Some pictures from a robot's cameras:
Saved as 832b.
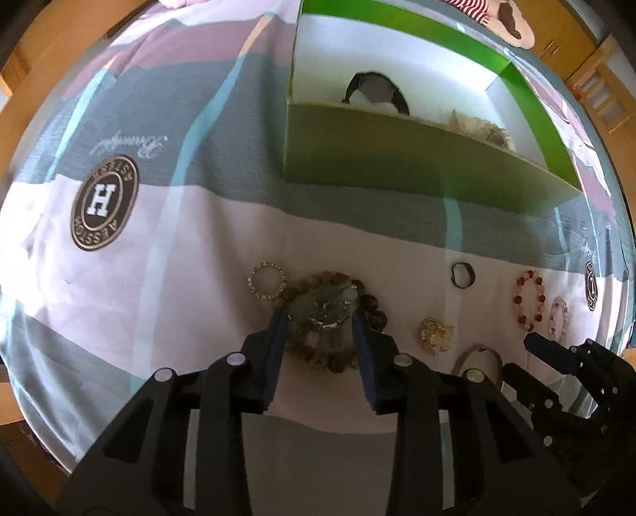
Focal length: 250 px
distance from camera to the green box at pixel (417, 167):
0.133 m
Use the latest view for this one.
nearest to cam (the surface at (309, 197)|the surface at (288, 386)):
the surface at (288, 386)
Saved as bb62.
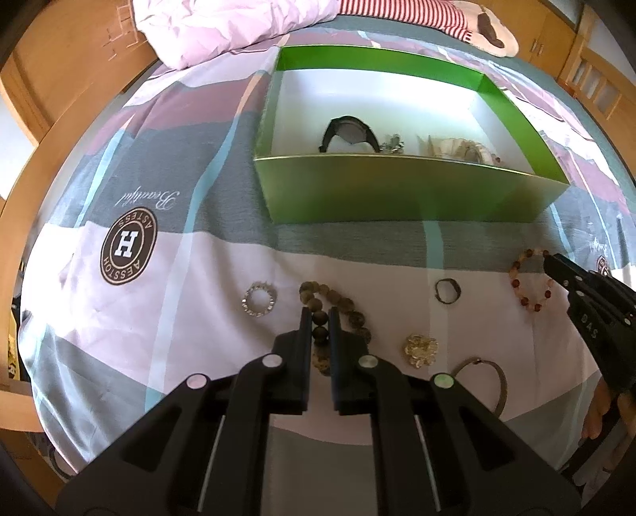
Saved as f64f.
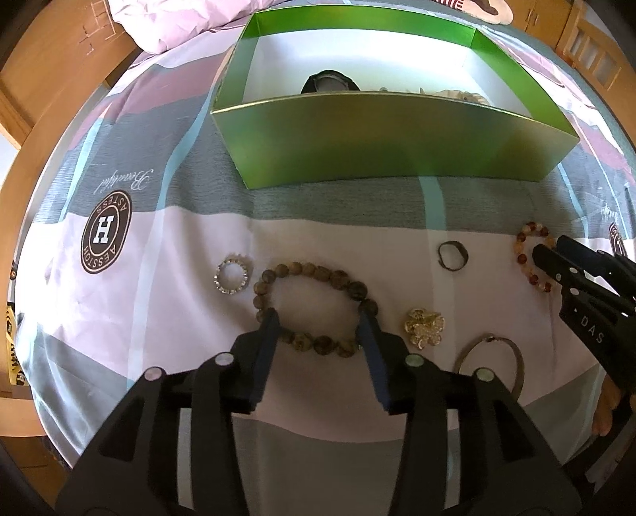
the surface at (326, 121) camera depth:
0.110 m
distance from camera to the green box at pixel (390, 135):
0.122 m
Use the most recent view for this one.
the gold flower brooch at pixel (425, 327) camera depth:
0.119 m
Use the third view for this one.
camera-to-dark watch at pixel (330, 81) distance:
0.168 m
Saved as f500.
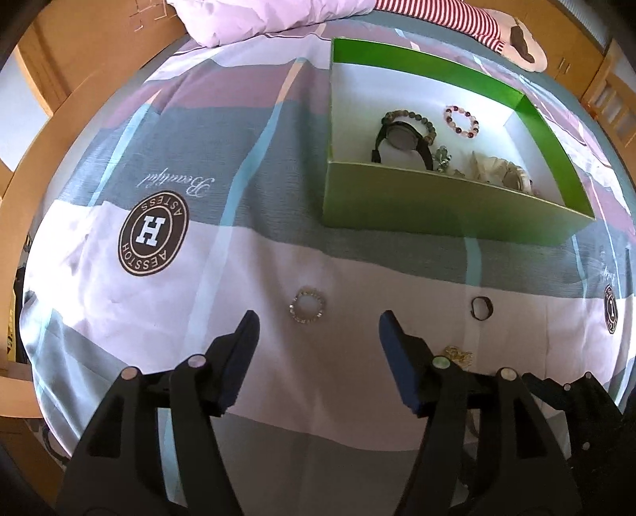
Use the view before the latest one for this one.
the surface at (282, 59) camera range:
0.221 m
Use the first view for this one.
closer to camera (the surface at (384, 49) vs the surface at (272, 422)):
the surface at (272, 422)
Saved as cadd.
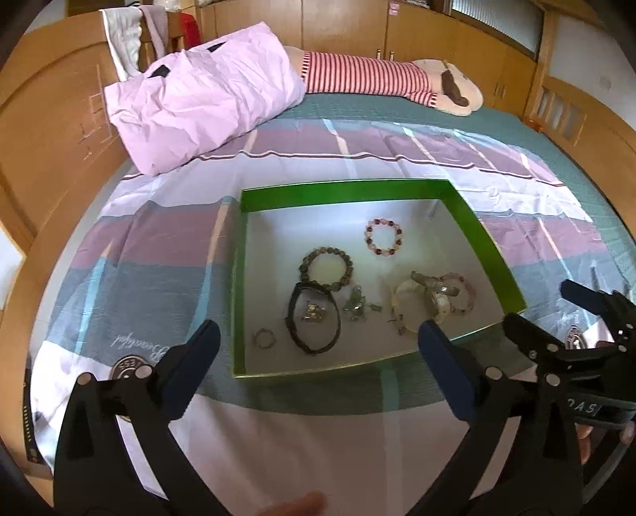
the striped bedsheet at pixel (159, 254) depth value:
0.298 m
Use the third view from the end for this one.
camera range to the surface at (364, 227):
0.151 m
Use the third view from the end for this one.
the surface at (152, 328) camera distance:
0.133 m
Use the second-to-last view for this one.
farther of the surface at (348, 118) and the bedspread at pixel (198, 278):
the surface at (348, 118)
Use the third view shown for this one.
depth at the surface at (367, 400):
0.117 m
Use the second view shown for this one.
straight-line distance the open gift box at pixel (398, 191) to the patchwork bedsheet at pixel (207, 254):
0.148 m
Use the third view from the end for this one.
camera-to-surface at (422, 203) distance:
0.155 m
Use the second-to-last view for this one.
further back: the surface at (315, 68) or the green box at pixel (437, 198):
the surface at (315, 68)
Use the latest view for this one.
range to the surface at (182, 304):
0.254 m
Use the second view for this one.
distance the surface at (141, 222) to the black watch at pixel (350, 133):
0.221 m
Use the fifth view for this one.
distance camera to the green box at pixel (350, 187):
0.288 m
